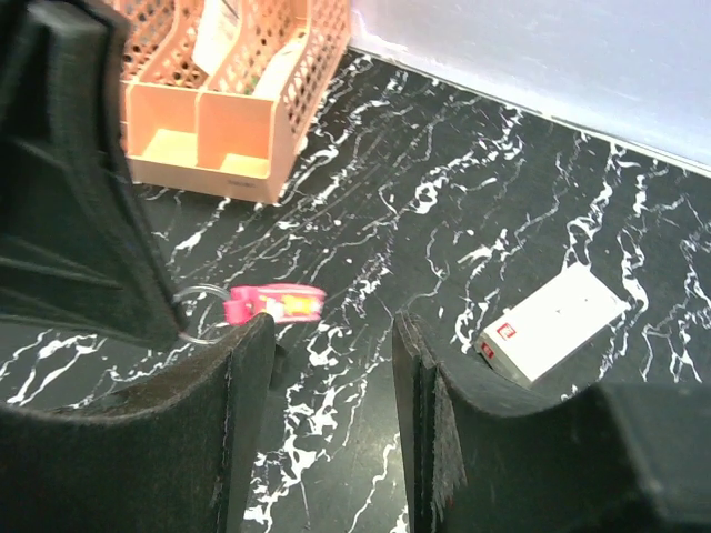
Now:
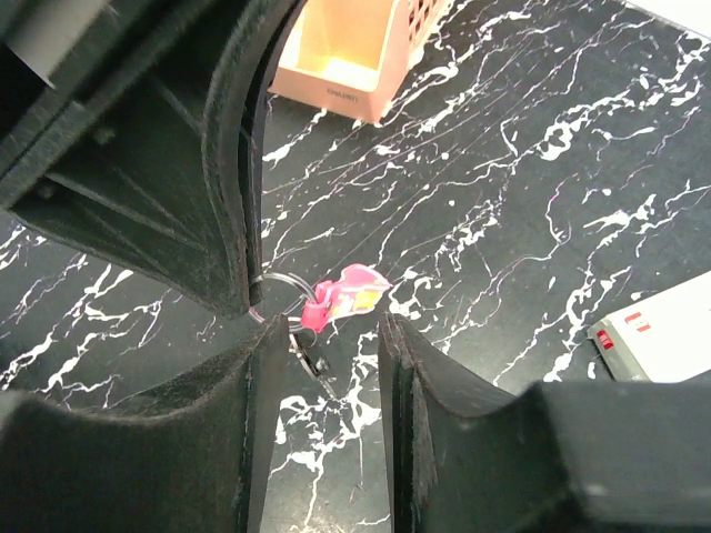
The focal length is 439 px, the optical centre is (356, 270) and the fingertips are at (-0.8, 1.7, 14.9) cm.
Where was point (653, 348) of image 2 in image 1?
[524, 349]
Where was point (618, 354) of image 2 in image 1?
[499, 361]
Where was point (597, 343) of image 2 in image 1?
[484, 355]
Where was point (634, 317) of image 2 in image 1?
[504, 326]
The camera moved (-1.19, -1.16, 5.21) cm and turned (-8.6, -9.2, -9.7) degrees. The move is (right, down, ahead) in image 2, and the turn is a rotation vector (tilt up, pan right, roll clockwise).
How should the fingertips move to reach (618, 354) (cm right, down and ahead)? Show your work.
In image 1: (499, 361)
Lens distortion: small
With the camera's turn undone = (499, 361) rotated by (8.6, 9.2, 9.7) degrees = (564, 327)
Disparity in x = 564 - 618 = -54 px
Pixels from centre = 564 - 356 = 208 px
Depth = (focal length · move right - pixels from centre · move ahead) / disparity = (439 · (-1.19) - 208 · 5.21) / (-54) = (-522.41 - 1083.68) / (-54) = -1606.09 / (-54) = 29.7 cm
Right of the camera ≈ 18.0 cm
Down from the camera ≈ 5.8 cm
From the fingertips = (right, down, depth) - fingertips = (18.0, 5.8, 29.7) - (-0.8, 1.7, 14.9) = (18.8, 4.1, 14.8) cm
Would the fingertips close on that exact spot? no
